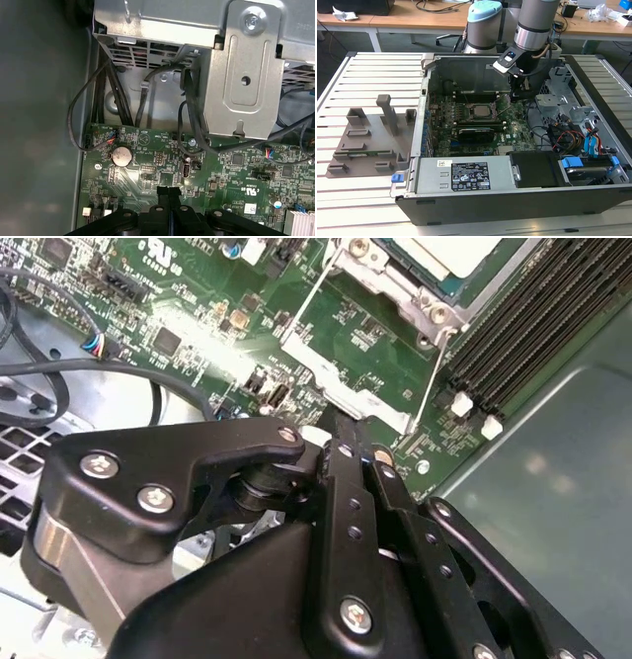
depth check: the motherboard @ (148, 167) vs the spot at pixel (267, 58), which is farther motherboard @ (148, 167)
depth of the spot at pixel (39, 169)
Use cm. 11.9
Distance of the spot at pixel (283, 7) from the lens? Use cm. 12.1
What's the length of the vector from the motherboard @ (148, 167) to the spot at pixel (242, 10)? Use cm. 15.9
